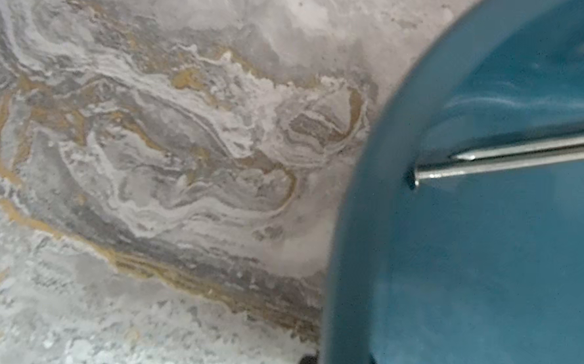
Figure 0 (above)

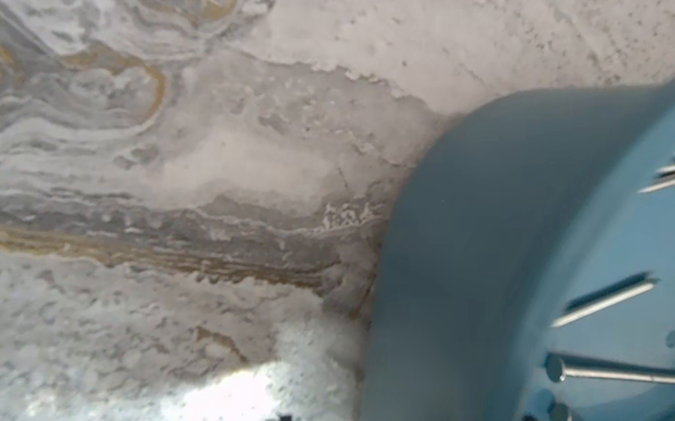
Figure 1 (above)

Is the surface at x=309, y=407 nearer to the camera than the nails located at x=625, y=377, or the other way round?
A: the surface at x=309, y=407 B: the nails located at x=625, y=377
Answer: A
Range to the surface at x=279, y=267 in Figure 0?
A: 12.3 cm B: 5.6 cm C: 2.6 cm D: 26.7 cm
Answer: A
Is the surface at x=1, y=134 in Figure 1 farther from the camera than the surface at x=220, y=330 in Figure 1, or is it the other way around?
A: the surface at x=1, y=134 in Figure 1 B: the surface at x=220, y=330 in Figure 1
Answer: B
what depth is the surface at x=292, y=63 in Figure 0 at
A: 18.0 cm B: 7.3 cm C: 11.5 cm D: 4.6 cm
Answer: C
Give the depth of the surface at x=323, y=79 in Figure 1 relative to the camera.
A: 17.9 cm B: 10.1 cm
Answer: B
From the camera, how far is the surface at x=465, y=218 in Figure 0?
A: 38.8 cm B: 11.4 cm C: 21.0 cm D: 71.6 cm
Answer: B
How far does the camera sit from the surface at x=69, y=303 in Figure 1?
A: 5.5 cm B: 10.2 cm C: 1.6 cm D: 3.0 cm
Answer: B
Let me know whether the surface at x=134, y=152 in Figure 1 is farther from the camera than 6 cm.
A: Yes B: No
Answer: A
